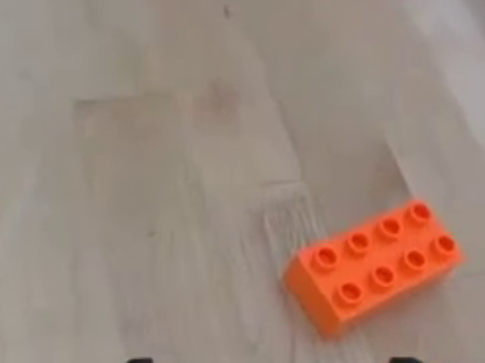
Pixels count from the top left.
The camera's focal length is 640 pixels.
1. What's the depth to the orange block, in cm? Tell me briefly.
About 23.7 cm from the camera.
2. How broad is the orange block, in cm? Tell me briefly.
I'd put it at 3.1 cm.
